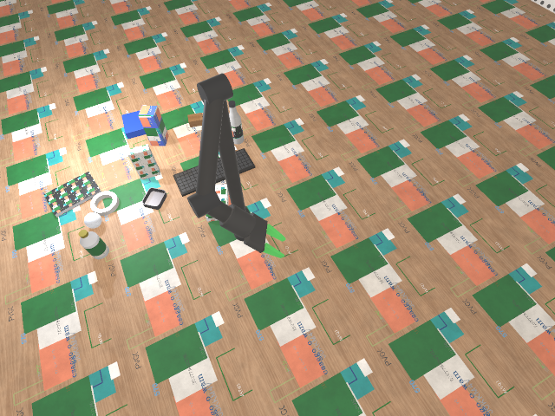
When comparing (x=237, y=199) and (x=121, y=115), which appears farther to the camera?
(x=121, y=115)

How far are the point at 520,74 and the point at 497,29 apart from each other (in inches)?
18.09

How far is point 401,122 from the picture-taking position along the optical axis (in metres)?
1.82

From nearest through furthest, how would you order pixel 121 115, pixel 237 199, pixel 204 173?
pixel 204 173 → pixel 237 199 → pixel 121 115

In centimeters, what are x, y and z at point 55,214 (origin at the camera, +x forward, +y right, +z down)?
(154.1, -94.8, 2.8)

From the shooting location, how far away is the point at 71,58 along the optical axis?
2.20 meters

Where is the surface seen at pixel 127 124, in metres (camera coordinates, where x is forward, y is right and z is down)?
(1.806, -0.755, -0.420)

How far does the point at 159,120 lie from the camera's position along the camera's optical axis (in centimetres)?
167.7

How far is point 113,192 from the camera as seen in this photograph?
5.209 ft

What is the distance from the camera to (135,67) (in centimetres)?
213.3

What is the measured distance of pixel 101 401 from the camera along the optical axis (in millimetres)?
1153

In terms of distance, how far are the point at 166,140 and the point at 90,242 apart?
64.5cm

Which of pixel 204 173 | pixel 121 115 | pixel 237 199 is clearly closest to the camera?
pixel 204 173

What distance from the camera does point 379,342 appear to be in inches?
48.45

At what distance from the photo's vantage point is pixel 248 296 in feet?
4.37

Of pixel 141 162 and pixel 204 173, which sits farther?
pixel 141 162

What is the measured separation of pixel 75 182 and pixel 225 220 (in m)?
1.06

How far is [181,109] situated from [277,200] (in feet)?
2.58

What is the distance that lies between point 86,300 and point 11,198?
672mm

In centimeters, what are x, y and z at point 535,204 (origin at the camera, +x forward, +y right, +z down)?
(152.4, 109.2, -1.3)

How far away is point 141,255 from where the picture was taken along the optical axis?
1.44 meters

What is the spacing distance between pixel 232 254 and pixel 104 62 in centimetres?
155.0
